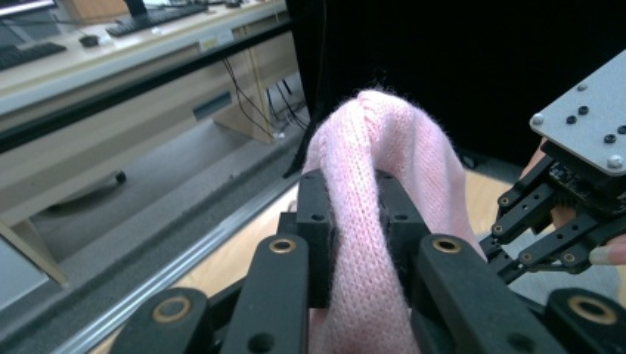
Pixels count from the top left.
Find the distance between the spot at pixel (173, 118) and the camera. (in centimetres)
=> 140.0
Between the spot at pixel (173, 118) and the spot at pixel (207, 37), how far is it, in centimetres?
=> 37.5
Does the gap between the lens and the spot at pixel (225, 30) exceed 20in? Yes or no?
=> Yes
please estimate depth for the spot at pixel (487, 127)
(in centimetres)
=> 137.7
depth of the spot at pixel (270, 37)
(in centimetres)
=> 125.8
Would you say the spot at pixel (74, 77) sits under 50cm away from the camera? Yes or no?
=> No
